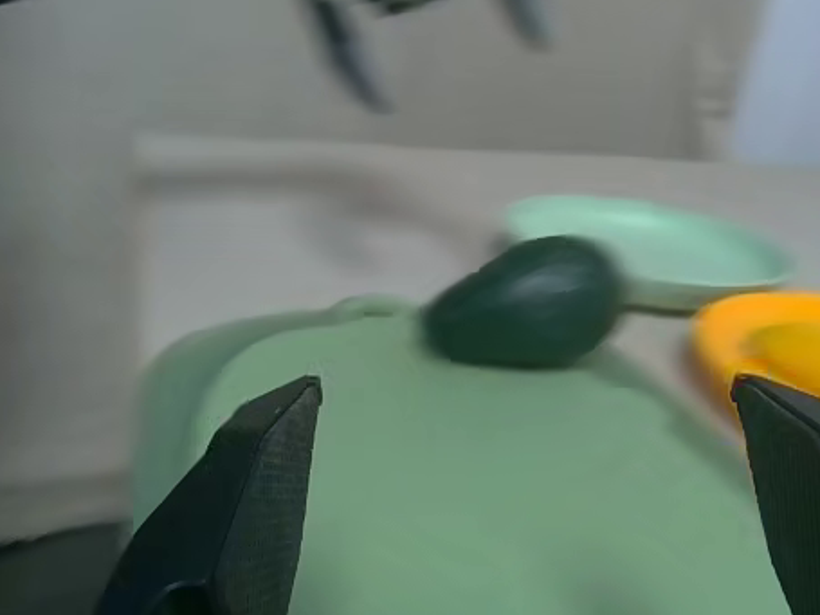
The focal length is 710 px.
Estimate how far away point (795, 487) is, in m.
0.104
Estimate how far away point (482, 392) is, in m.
0.284
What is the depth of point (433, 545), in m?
0.203
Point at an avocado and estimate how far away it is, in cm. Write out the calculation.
Location: (541, 305)
Edge pixels: (456, 360), (610, 260)
Size in pixels = √((610 - 456)² + (360 - 260)²) = 184 px
Physical size ≈ 7.9 cm
Distance from the camera = focal length × physical size / size in pixels = 710 × 7.9 / 184 = 30.5 cm
